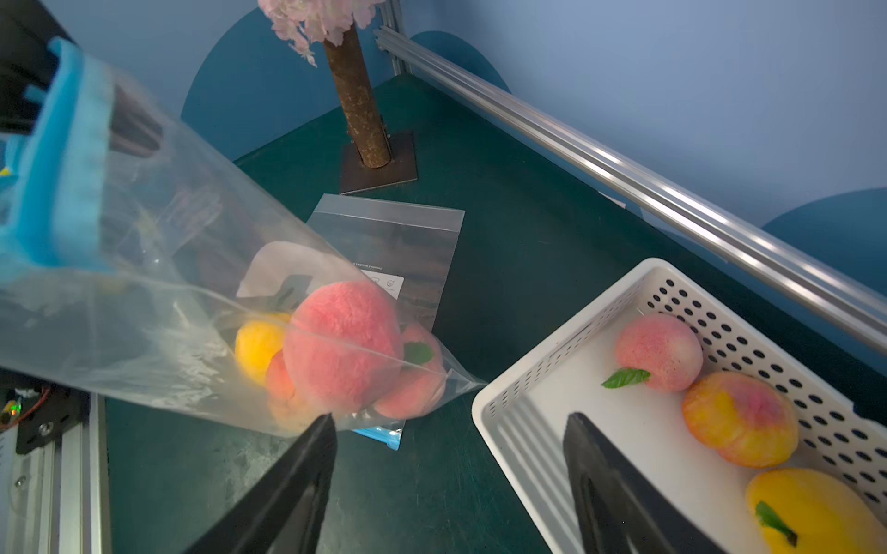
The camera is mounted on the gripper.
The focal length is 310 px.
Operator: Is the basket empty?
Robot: No, there are fruits in it.
Operator: How far should the end effector advance along its axis to be level with the basket at (x=504, y=398)? (Unit: millimeters) No need to be exact.
Robot: 153 millimetres
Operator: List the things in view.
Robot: There are peach-like fruits, clear plastic bags, a white basket, a metal rail, a small trunk with pink blossoms, and dark gripper fingers.
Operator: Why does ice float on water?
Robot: Ice floats because it is less dense than liquid water.
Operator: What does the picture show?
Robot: A clear plastic bag holding pink and yellow peach-like fruits hangs over a dark green surface, beside a white basket with more fruits, with dark gripper fingers at the bottom edge.
